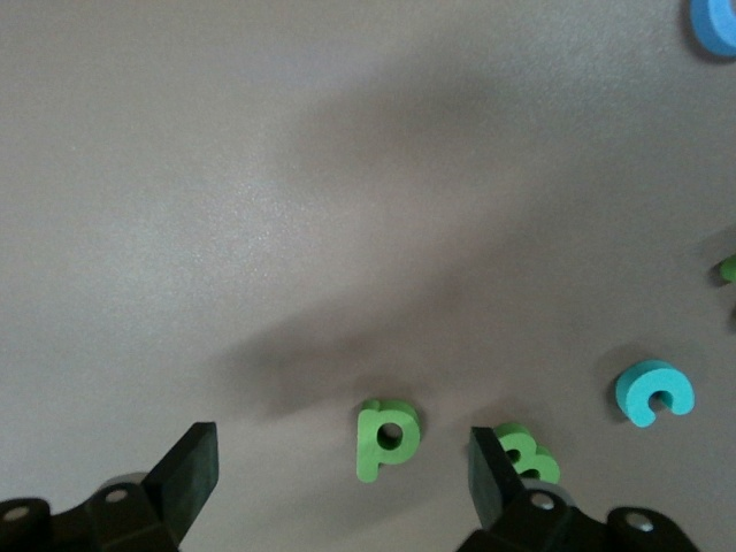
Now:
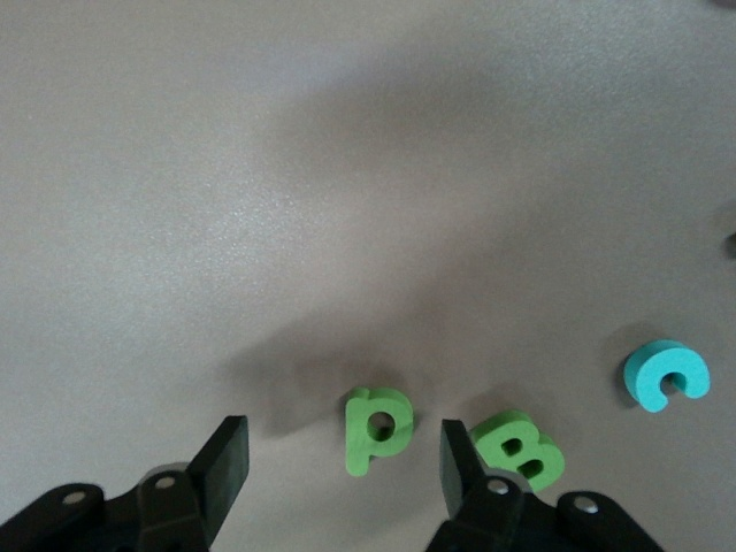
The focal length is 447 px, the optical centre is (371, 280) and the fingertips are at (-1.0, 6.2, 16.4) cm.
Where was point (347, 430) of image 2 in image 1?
[358, 439]
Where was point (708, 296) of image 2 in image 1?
[694, 320]
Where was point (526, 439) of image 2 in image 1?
[524, 450]
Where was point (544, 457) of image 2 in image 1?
[541, 467]
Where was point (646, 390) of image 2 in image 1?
[636, 406]
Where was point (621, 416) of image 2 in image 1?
[612, 430]
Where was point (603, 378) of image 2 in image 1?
[596, 394]
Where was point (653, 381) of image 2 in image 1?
[642, 398]
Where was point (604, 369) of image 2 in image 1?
[597, 386]
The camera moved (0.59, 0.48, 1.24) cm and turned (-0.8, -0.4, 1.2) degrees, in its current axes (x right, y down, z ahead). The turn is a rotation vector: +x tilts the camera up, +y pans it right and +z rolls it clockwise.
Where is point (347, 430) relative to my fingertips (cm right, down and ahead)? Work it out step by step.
Same point in image 1: (358, 439)
Lens distortion: small
Corrected for the turn = (358, 439) rotated by (0.8, 0.4, -1.2) degrees = (364, 432)
Parallax in x = 364 - 347 = 17 px
Pixels from centre = 364 - 371 = -7 px
Depth = (focal length × move right - pixels from centre × move ahead) / parallax = (447 × 0.59 - (-7) × 1.24) / 17 = (263.73 - (-8.68)) / 17 = 272.41 / 17 = 16.0 cm
Right of the camera = (x - centre x) × depth / focal length = (347 - 371) × 16.0 / 447 = -0.9 cm
Down from the camera = (y - centre y) × depth / focal length = (430 - 280) × 16.0 / 447 = 5.4 cm
Offset = (right, down, depth) - fingertips = (-0.9, 5.4, 16.0) - (-1.0, 6.2, 16.4) = (0.1, -0.8, -0.4) cm
Between the fingers? yes
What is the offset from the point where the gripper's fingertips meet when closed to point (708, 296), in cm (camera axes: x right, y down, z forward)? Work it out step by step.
Same point in image 1: (694, 320)
Lens distortion: small, but the parallax is too slight for a reliable depth
Depth ≈ 15.2 cm
Right of the camera = (x - centre x) × depth / focal length = (708 - 371) × 15.2 / 447 = 11.5 cm
Down from the camera = (y - centre y) × depth / focal length = (296 - 280) × 15.2 / 447 = 0.5 cm
Offset = (right, down, depth) - fingertips = (11.5, 0.5, 15.2) - (-1.0, 6.2, 16.4) = (12.5, -5.7, -1.2) cm
Between the fingers? no
